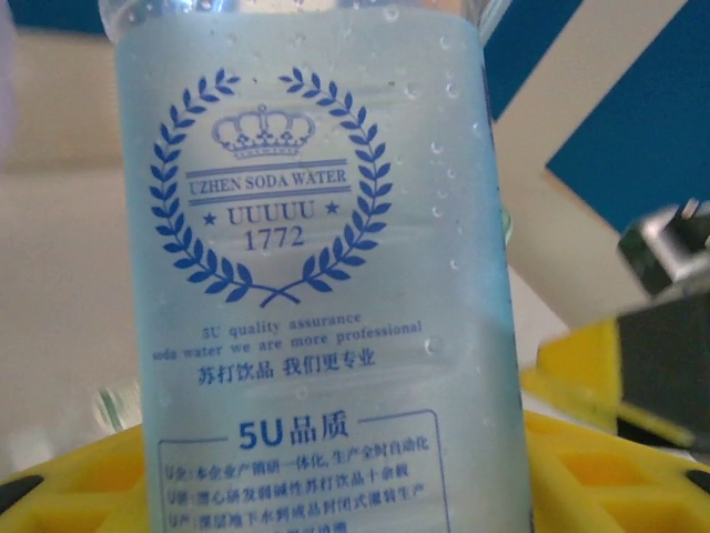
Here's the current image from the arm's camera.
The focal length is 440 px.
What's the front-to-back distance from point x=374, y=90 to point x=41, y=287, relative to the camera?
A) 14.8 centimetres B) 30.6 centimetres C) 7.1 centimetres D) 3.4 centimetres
B) 30.6 centimetres
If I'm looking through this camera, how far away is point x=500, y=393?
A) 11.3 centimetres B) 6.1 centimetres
B) 6.1 centimetres
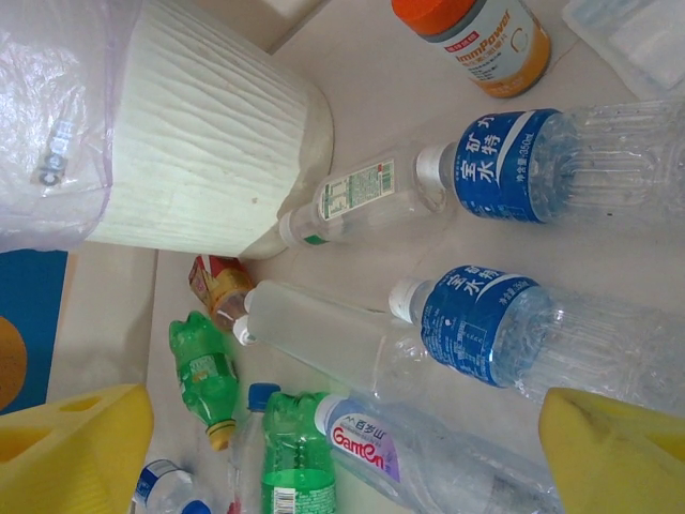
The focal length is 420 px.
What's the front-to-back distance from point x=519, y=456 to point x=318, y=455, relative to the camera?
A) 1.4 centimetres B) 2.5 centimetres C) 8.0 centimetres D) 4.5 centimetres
C) 8.0 centimetres
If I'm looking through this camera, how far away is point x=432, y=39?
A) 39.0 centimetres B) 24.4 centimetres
B) 24.4 centimetres
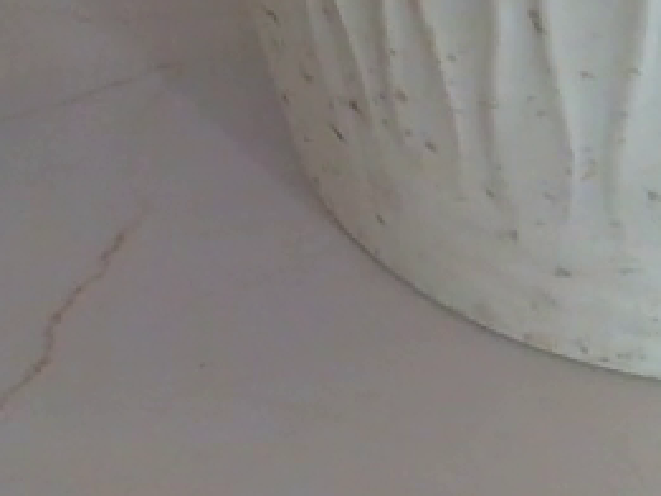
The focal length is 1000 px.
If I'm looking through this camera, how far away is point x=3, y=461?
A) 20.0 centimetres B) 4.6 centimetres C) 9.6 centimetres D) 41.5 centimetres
A) 20.0 centimetres
